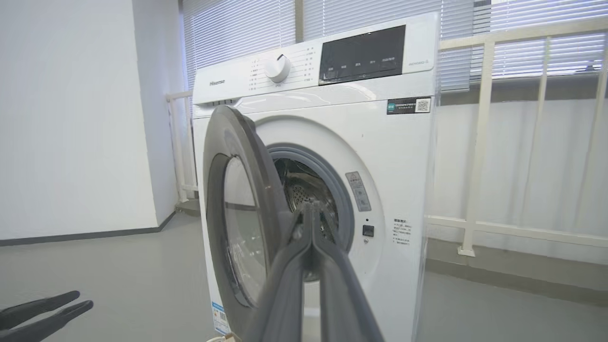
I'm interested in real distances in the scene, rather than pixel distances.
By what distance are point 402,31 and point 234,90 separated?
36.1 cm

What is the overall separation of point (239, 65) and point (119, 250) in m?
1.34

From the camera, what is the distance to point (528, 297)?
2.730ft

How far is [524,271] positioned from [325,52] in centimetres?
107.4

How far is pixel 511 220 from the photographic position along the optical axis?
0.90 metres

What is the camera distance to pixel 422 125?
353 mm

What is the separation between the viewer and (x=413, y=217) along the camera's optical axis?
1.239 feet

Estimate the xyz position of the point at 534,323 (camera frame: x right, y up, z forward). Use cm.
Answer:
(74.4, -49.1, 70.6)

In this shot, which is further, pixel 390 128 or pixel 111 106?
pixel 111 106

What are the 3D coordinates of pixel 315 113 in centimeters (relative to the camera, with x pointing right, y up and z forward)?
(2.5, 10.8, 44.5)

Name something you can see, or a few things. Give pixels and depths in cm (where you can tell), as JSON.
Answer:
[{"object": "white railing", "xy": [479, 142], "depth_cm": 90.3}, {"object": "white wall", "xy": [71, 119], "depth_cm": 131.2}, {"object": "door", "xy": [237, 142]}, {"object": "machine", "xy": [403, 166], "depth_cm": 37.6}]

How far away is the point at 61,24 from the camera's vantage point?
1.23m

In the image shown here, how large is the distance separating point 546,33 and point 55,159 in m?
2.35

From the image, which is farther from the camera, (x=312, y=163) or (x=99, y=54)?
(x=99, y=54)

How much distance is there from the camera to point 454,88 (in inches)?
36.80

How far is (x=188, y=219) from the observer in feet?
5.58

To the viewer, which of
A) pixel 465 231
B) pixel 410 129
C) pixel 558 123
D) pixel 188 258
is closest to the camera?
pixel 410 129

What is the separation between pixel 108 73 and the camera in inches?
51.41
